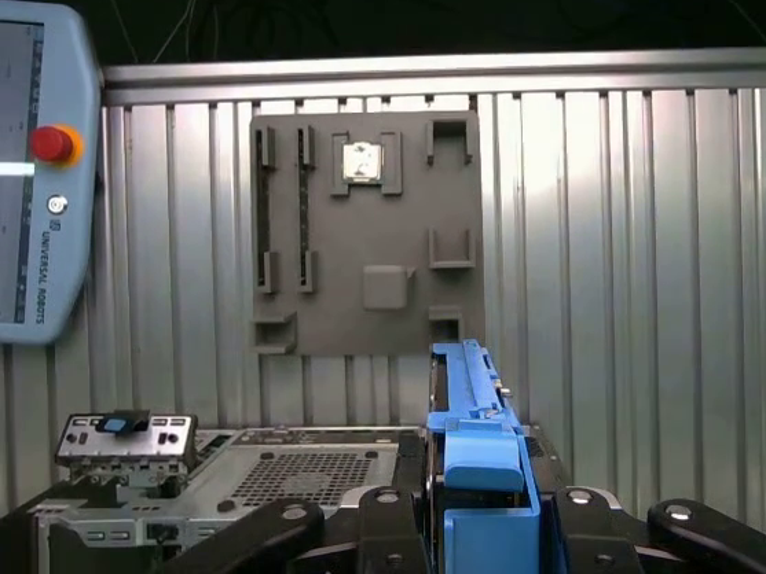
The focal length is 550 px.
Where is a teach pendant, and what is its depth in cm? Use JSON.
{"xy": [41, 177], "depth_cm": 45.8}
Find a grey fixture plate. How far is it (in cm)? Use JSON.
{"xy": [365, 238], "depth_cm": 48.5}
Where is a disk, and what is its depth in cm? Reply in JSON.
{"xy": [472, 444], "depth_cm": 13.0}
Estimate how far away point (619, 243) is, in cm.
49.3
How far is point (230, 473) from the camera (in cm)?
38.8
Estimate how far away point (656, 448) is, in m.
0.493
